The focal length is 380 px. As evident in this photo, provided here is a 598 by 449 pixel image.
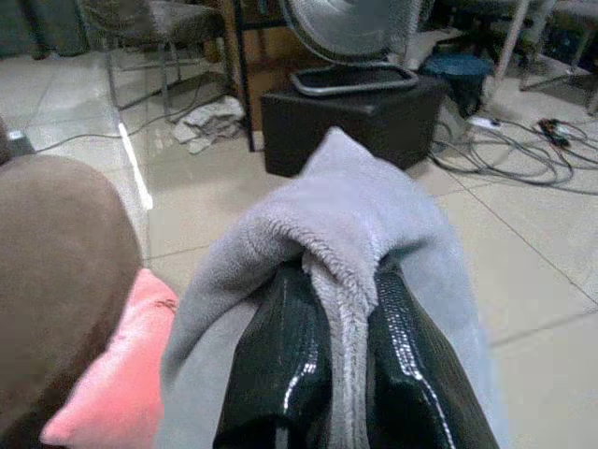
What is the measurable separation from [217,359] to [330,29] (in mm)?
1174

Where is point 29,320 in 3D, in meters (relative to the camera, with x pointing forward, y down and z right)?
(0.499, 0.126, -0.360)

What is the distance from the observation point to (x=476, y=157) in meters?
1.464

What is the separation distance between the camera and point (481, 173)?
4.555ft

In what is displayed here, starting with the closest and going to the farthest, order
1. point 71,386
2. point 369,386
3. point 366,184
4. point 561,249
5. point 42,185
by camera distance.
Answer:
point 369,386, point 366,184, point 71,386, point 42,185, point 561,249

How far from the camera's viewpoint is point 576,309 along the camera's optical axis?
37.04 inches

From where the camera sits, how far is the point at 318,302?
6.7cm

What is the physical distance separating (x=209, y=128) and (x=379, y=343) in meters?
1.630

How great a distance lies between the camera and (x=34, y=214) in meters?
0.640

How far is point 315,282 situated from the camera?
0.070 m

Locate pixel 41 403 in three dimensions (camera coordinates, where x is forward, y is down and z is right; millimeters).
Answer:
(462, 217, -318)

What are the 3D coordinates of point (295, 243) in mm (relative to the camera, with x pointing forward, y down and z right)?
(76, 4, -2)

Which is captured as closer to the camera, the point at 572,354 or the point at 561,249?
the point at 572,354

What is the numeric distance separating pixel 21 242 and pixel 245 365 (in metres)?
0.675

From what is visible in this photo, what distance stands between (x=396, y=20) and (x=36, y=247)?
3.484ft

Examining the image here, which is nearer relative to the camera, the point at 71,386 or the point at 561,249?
the point at 71,386

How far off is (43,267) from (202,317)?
0.568 meters

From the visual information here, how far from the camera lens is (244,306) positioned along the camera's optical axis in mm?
103

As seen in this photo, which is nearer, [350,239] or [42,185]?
[350,239]

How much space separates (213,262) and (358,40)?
46.18 inches

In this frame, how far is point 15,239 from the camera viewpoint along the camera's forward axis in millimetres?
587

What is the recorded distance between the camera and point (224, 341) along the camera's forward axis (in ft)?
0.342

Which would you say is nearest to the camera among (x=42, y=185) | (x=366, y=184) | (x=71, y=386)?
(x=366, y=184)
